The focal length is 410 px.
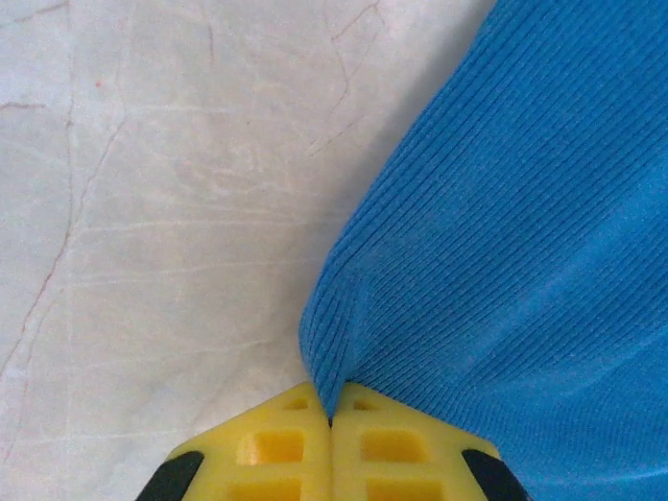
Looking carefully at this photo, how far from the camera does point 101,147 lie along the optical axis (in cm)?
7.3

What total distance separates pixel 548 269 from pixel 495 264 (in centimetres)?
1.2

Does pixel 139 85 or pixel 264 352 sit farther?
pixel 264 352

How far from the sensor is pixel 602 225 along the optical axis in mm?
82

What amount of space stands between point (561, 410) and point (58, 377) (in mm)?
125

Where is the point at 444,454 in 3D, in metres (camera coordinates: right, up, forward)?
(0.018, -0.031, 0.062)

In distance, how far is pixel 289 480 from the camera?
0.057 metres

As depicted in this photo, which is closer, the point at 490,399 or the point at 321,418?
the point at 321,418

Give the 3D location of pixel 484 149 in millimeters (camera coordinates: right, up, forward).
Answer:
(29, 19, 75)

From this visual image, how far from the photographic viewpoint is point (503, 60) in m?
0.070

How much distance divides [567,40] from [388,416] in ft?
0.240

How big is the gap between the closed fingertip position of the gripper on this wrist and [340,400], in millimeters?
14

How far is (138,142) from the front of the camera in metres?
0.073

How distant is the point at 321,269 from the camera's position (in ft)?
0.279

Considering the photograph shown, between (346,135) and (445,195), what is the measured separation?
2.2 cm

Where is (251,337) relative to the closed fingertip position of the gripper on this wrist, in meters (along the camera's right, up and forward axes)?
(-0.018, 0.016, 0.000)

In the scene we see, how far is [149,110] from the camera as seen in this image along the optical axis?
0.071 meters

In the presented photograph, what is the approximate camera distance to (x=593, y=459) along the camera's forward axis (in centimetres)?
11.2

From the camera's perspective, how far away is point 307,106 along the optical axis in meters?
0.073

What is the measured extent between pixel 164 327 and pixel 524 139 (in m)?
0.083

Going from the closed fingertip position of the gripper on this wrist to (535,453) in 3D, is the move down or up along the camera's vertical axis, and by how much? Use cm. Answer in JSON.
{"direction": "down", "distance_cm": 1.9}

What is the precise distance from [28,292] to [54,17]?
53mm

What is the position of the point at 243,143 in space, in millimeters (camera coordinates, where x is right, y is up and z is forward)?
(-15, 20, 75)

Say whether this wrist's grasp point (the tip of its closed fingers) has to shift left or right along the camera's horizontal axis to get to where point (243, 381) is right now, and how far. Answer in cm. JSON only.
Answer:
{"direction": "left", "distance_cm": 2.1}
